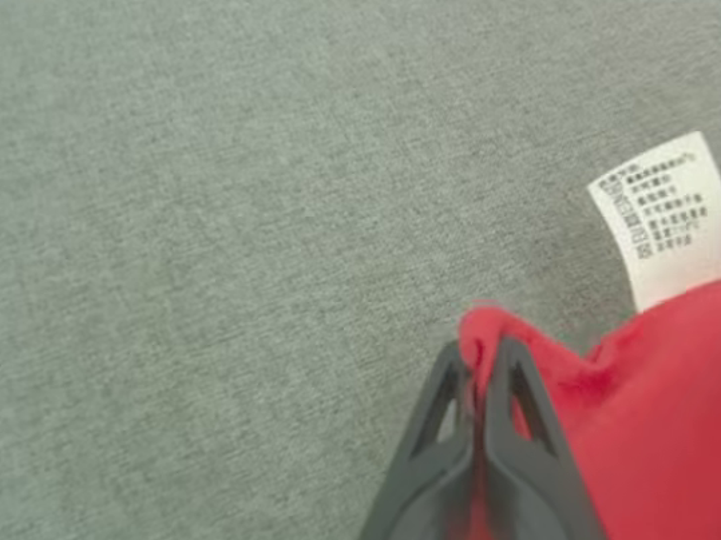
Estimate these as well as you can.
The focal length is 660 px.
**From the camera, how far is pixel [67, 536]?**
It's about 128 mm away.

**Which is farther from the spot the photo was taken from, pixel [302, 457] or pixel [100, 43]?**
pixel [100, 43]

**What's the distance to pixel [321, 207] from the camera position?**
About 166 mm.

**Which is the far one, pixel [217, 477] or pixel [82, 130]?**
Pixel [82, 130] is farther.

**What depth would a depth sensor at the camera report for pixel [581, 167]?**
The camera is 173 mm from pixel [581, 167].

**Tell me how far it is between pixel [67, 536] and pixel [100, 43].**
roughly 136 mm

